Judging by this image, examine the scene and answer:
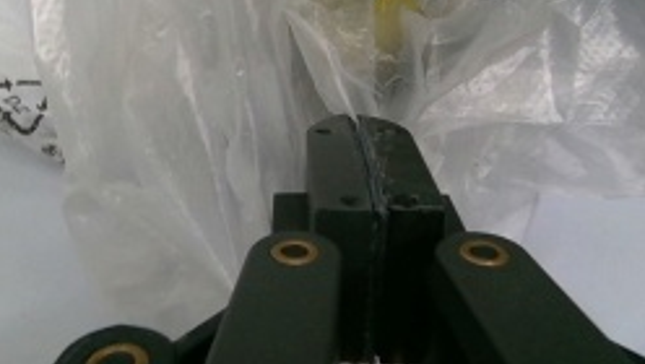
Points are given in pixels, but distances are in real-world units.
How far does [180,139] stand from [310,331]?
0.198ft

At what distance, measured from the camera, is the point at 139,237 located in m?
0.108

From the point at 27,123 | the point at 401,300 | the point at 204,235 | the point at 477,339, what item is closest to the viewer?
the point at 477,339

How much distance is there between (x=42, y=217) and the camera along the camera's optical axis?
0.129 metres

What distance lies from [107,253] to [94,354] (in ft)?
0.177

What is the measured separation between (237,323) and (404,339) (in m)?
0.032

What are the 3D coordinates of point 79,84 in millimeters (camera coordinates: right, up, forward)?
(-50, 20, 113)

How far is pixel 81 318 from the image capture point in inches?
4.32

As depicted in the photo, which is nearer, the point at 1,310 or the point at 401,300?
the point at 401,300

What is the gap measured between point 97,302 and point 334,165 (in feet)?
0.179

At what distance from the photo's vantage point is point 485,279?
0.225ft

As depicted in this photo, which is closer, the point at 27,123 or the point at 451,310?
the point at 451,310

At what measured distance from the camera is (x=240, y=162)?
10.8 centimetres

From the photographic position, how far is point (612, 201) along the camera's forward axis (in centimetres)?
15.0

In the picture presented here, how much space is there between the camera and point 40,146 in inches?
5.26

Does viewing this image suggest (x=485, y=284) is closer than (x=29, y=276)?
Yes

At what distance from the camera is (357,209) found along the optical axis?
0.079 m

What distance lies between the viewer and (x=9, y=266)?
0.403 feet

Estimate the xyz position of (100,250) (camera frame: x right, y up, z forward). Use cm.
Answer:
(-4.3, -1.3, 10.8)

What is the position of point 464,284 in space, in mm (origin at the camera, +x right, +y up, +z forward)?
(17, -12, 68)

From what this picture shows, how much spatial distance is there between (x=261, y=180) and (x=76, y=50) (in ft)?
0.156

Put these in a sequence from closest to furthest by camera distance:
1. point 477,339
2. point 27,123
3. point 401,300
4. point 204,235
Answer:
point 477,339 < point 401,300 < point 204,235 < point 27,123
